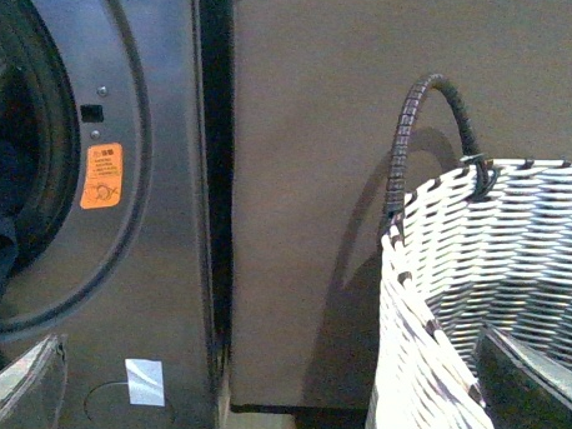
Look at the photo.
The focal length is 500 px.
which way does the grey metallic front-loading washing machine near (94, 26) need to move to get to the basket near (501, 243)? left or right?
=> Right.
In this photo, would you say the grey metallic front-loading washing machine near (94, 26) is down or up from the basket near (501, 243)?
=> Up.
Does pushing the gripper 20 cm ahead make its fingertips overshoot the grey metallic front-loading washing machine near (94, 26)?
=> No.
